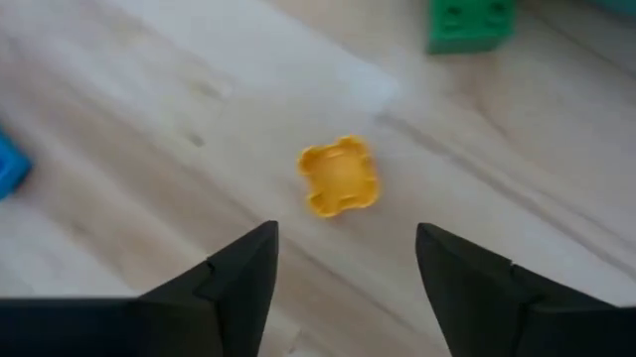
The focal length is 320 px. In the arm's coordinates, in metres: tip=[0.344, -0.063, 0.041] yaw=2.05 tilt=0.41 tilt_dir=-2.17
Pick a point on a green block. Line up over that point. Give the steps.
Green block: pixel (471, 24)
Where the gripper would land: (360, 216)
Error right in the image ≈ 0.046 m
Error up in the image ≈ 0.082 m
Image right, in the arm's axes = (cos(yaw), sin(yaw)) = (cos(2.05), sin(2.05)) = (-0.461, 0.887)
Image up, in the arm's axes = (-sin(yaw), cos(yaw)) = (-0.887, -0.461)
Move = error right · image right + error up · image up = 0.046 · (-0.461, 0.887) + 0.082 · (-0.887, -0.461) = (-0.094, 0.003) m
Goal = tip + move = (0.344, -0.063) + (-0.094, 0.003) = (0.250, -0.060) m
Length of the move = √((-0.094)² + 0.003²) = 0.094 m
Lined up before the move (within 0.02 m)? 0.094 ≥ 0.02, so no
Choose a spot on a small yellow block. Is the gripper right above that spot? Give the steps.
Small yellow block: pixel (336, 168)
Where the gripper would land: (360, 216)
Error right in the image ≈ -0.010 m
Error up in the image ≈ 0.023 m
Image right, in the arm's axes = (cos(yaw), sin(yaw)) = (cos(2.05), sin(2.05)) = (-0.461, 0.887)
Image up, in the arm's axes = (-sin(yaw), cos(yaw)) = (-0.887, -0.461)
Move = error right · image right + error up · image up = -0.010 · (-0.461, 0.887) + 0.023 · (-0.887, -0.461) = (-0.016, -0.019) m
Goal = tip + move = (0.344, -0.063) + (-0.016, -0.019) = (0.328, -0.082) m
Length of the move = √((-0.016)² + (-0.019)²) = 0.025 m
Lined up (within 0.02 m)? 0.025 ≥ 0.02, so no
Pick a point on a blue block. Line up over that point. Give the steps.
Blue block: pixel (14, 162)
Where the gripper would land: (360, 216)
Error right in the image ≈ -0.199 m
Error up in the image ≈ 0.028 m
Image right, in the arm's axes = (cos(yaw), sin(yaw)) = (cos(2.05), sin(2.05)) = (-0.461, 0.887)
Image up, in the arm's axes = (-sin(yaw), cos(yaw)) = (-0.887, -0.461)
Move = error right · image right + error up · image up = -0.199 · (-0.461, 0.887) + 0.028 · (-0.887, -0.461) = (0.067, -0.189) m
Goal = tip + move = (0.344, -0.063) + (0.067, -0.189) = (0.411, -0.252) m
Length of the move = √(0.067² + (-0.189)²) = 0.201 m
Lined up before the move (within 0.02 m)? 0.201 ≥ 0.02, so no
